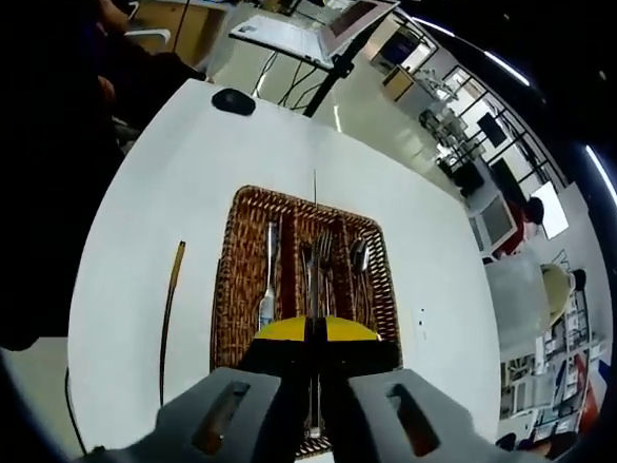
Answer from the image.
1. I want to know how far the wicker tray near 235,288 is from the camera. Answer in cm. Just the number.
26.6
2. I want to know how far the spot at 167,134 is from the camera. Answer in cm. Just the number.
31.1
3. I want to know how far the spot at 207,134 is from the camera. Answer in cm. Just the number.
35.5
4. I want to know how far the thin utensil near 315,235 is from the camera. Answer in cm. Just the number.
36.5
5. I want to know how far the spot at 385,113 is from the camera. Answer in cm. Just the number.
355.4
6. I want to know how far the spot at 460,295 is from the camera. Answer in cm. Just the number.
53.2
